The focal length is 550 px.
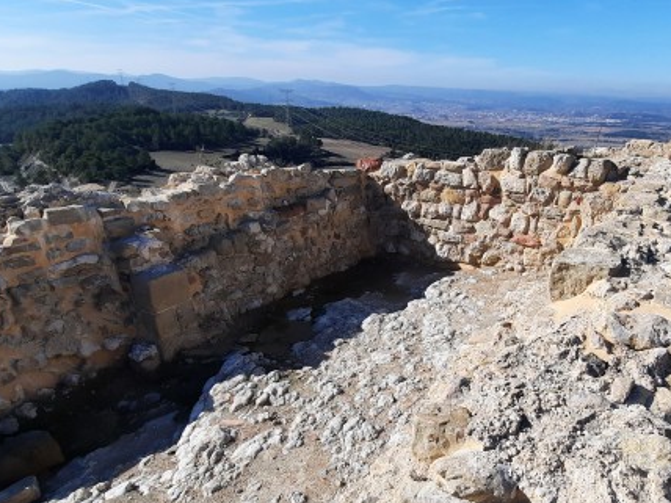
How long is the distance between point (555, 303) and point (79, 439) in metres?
4.36

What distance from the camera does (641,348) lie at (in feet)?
9.51

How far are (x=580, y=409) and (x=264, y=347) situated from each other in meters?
4.59

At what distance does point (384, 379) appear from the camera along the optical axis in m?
5.08

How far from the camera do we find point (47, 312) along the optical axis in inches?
232

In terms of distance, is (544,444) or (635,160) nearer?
(544,444)

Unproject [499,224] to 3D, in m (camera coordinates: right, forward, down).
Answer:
(2.49, 8.14, -0.40)

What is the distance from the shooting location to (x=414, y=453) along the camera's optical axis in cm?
245

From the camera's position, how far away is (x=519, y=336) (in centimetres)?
340

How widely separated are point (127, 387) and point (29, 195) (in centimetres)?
252

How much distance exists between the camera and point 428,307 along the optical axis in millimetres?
6717

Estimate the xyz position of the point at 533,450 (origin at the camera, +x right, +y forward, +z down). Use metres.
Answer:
(0.84, 2.14, 0.84)

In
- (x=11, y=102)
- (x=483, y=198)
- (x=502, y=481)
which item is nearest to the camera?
(x=502, y=481)

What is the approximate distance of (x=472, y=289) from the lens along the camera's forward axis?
730 centimetres

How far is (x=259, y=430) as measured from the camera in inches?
184

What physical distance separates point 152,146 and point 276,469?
112 ft

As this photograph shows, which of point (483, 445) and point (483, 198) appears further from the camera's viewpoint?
point (483, 198)

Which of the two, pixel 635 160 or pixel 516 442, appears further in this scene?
pixel 635 160

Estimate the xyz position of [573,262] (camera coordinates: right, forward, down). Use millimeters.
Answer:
(1922, 4231, 80)

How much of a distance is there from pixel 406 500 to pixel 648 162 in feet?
32.6

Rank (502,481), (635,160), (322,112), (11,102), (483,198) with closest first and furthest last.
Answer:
(502,481), (483,198), (635,160), (322,112), (11,102)

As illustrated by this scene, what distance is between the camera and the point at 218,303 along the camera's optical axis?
7104 millimetres

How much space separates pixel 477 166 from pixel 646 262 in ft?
14.0
